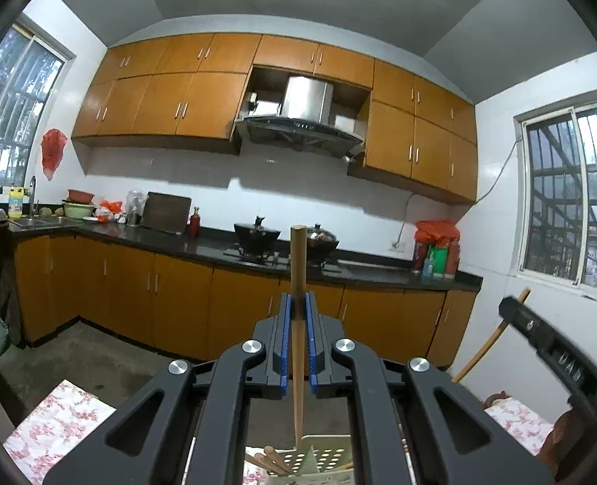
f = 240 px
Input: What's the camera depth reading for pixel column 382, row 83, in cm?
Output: 149 centimetres
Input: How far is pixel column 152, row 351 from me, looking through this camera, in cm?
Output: 133 centimetres
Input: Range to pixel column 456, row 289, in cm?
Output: 149 centimetres
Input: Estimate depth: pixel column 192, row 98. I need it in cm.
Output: 136 centimetres
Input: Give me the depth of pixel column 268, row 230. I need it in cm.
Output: 148 centimetres
